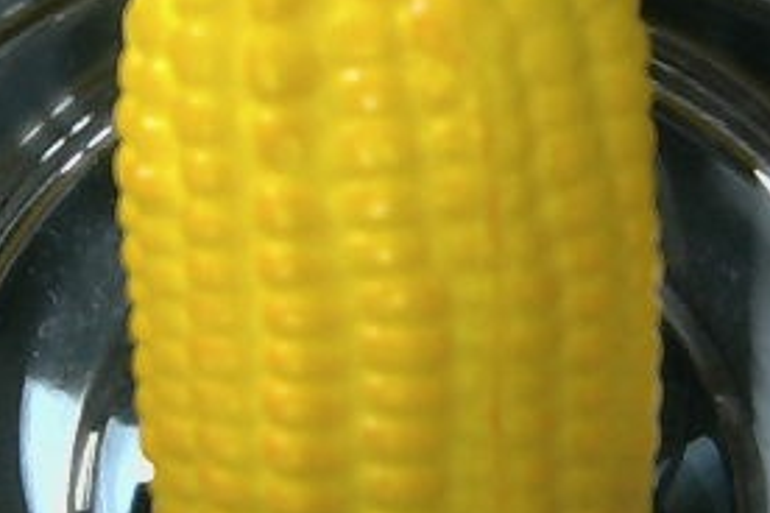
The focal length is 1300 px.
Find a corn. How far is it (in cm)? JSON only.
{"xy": [383, 115], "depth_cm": 12.1}
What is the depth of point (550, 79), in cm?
12.4
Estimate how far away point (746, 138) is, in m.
0.223
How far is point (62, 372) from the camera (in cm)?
25.5
